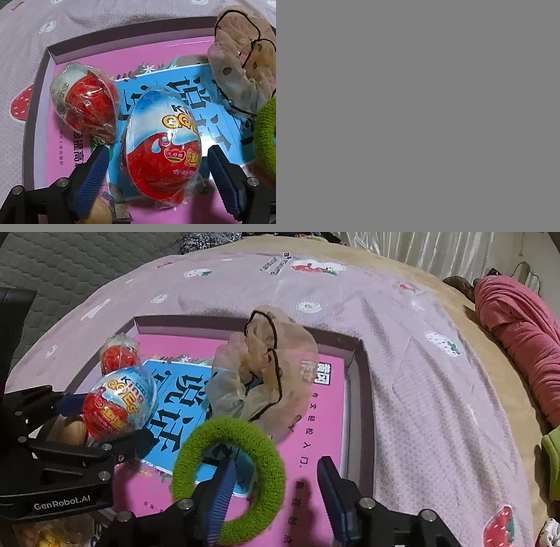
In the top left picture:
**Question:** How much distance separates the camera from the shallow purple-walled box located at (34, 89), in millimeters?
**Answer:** The shallow purple-walled box located at (34, 89) sits about 149 mm away.

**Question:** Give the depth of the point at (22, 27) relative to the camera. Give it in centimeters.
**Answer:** Somewhere near 27.3 cm.

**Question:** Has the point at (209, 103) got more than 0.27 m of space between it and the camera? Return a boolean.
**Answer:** false

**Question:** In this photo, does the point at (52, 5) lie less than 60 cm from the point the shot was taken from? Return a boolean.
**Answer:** true

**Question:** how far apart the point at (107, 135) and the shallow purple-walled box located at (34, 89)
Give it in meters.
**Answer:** About 0.091 m, straight-line.

